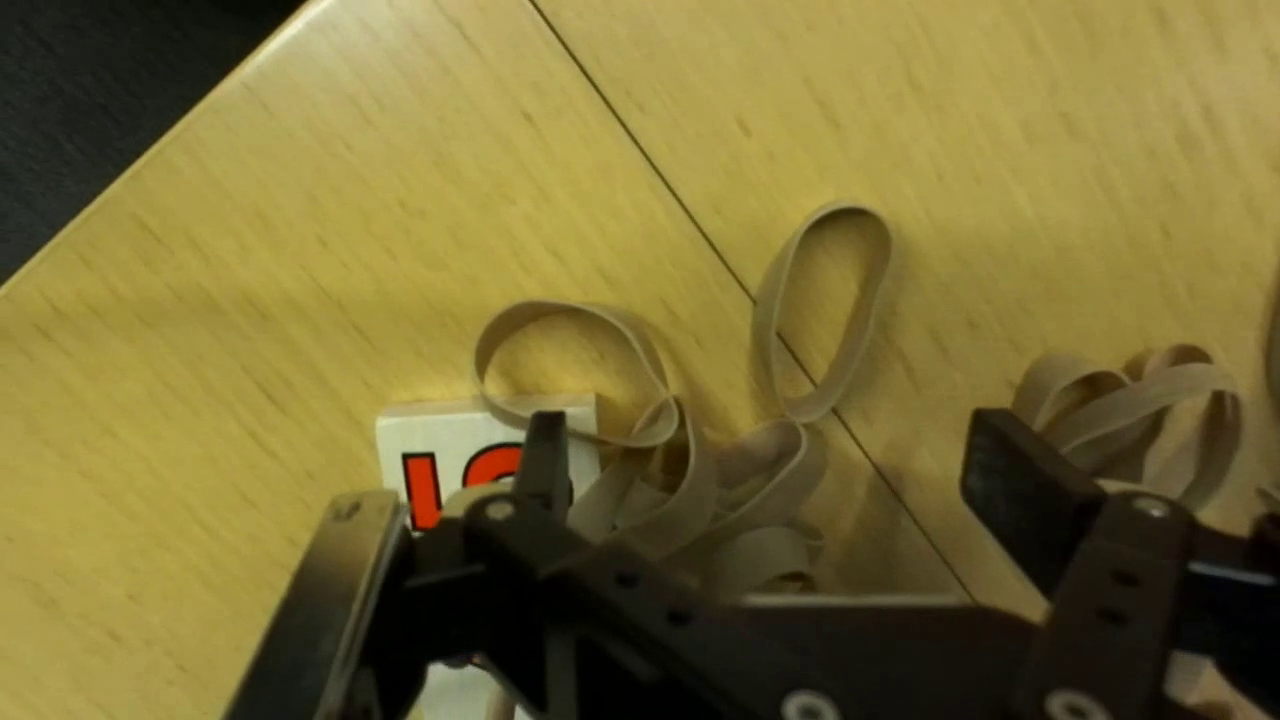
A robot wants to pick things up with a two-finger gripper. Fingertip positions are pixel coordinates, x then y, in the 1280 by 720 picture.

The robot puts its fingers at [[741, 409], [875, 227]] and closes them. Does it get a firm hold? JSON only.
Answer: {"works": false, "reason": "slips"}

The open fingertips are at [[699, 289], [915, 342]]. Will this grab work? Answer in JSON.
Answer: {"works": true}

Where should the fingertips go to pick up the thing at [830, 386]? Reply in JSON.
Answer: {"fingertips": [[713, 286], [902, 339]]}

